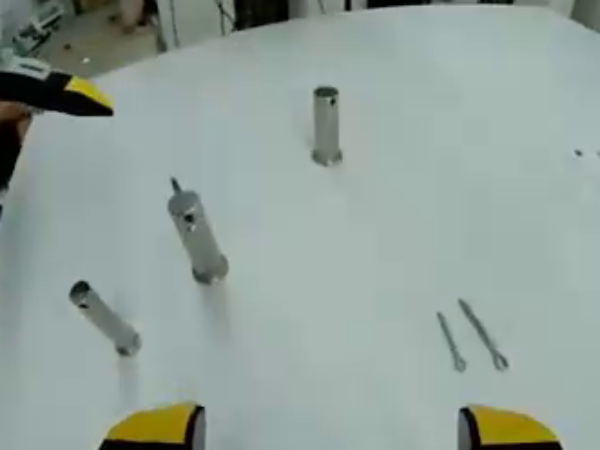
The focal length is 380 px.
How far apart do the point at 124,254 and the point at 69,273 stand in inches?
1.98

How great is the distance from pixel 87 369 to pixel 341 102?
1.103 feet

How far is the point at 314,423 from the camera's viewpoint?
179mm

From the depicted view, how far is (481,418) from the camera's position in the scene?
0.278 feet

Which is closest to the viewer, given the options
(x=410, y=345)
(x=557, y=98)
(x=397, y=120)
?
(x=410, y=345)

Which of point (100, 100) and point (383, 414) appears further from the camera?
point (100, 100)

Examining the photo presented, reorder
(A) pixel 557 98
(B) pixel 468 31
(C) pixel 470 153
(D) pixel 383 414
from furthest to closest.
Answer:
(B) pixel 468 31 > (A) pixel 557 98 > (C) pixel 470 153 > (D) pixel 383 414

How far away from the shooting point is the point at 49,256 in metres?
0.27

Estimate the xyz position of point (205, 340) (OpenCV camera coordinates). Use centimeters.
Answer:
(-5.7, 6.8, 21.7)

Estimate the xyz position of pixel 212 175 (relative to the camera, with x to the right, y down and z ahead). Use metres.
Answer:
(-0.074, -0.043, 0.320)

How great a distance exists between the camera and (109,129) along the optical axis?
39.9cm

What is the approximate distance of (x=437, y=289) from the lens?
0.751ft

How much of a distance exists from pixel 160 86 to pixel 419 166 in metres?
0.35

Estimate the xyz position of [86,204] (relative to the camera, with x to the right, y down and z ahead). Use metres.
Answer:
(-0.195, -0.021, 0.312)

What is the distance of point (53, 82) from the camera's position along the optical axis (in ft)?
0.80

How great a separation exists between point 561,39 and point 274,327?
30.53 inches

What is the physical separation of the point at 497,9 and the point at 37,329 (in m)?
0.95

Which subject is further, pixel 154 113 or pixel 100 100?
pixel 154 113

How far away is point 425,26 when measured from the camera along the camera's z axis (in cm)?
56.0

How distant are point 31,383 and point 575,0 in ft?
13.32

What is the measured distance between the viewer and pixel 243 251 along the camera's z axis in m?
0.26

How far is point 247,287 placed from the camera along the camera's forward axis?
241mm

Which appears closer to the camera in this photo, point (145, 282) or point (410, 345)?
point (410, 345)
